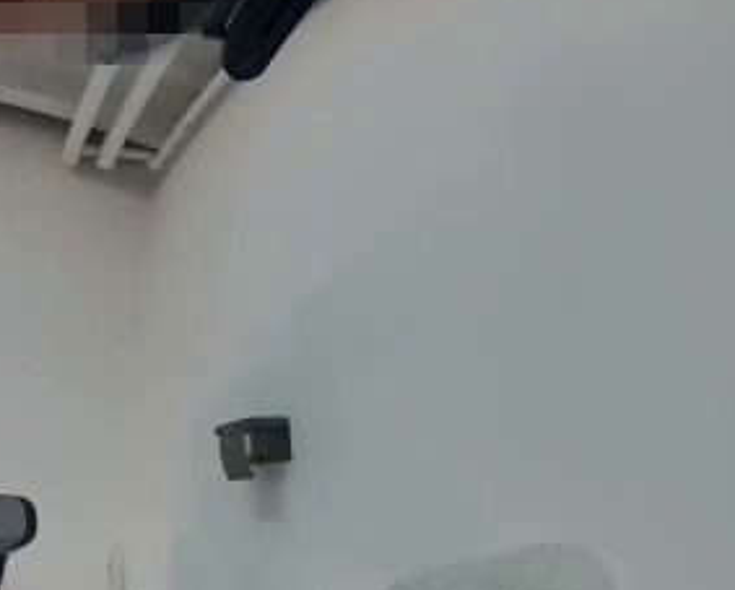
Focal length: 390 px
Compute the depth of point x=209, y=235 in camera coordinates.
Depth: 156.8 centimetres.

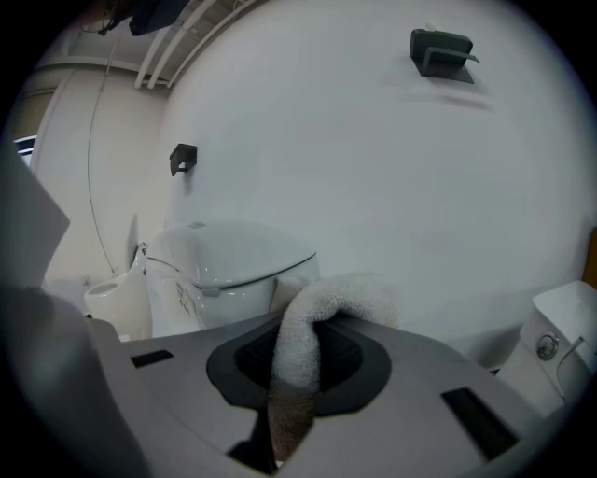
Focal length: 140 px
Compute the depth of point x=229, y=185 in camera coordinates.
Depth: 52.3 centimetres.

